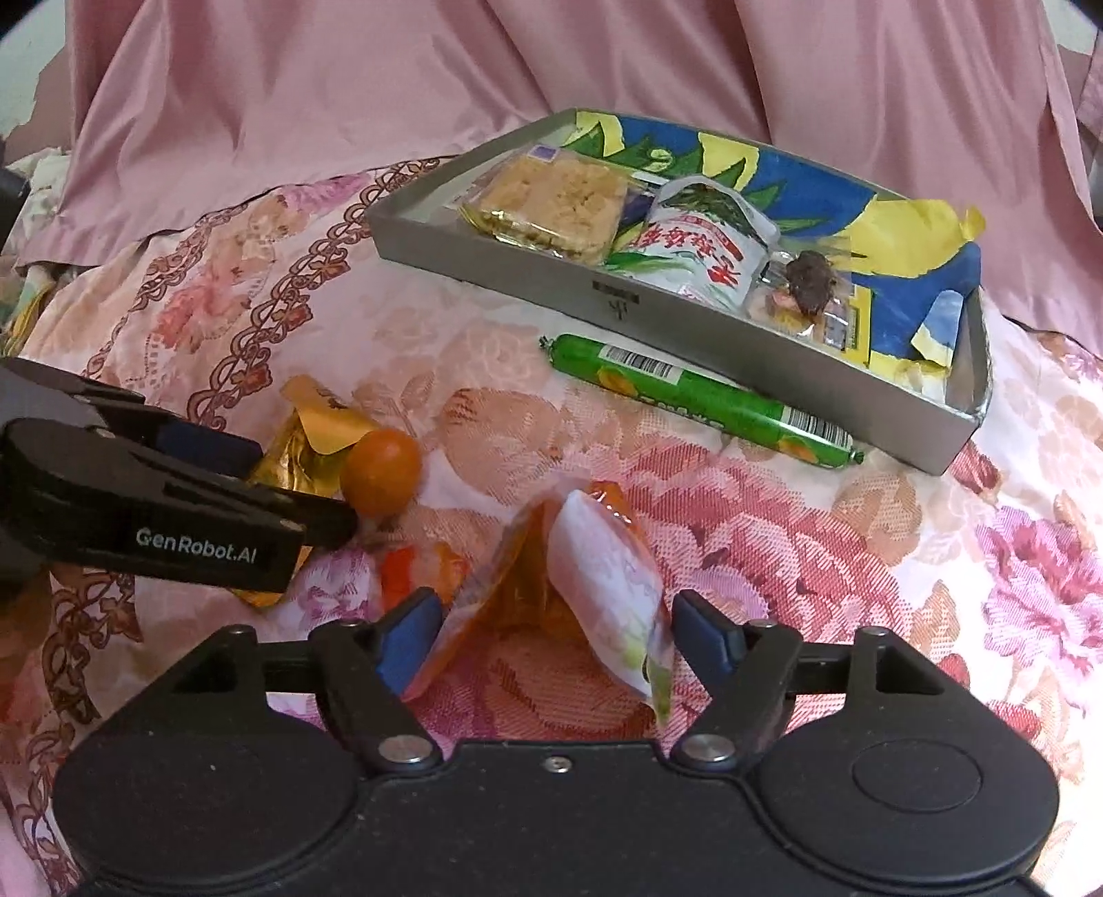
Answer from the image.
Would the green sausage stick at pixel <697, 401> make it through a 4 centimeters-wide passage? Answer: Yes
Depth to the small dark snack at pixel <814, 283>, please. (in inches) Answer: 8.8 inches
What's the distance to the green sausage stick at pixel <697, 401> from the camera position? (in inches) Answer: 7.9 inches
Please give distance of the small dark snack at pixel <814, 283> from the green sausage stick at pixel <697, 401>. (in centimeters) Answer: 10.1 centimeters
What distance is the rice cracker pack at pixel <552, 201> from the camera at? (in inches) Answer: 10.0 inches
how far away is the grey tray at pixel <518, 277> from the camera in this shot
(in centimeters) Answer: 24.5 centimeters
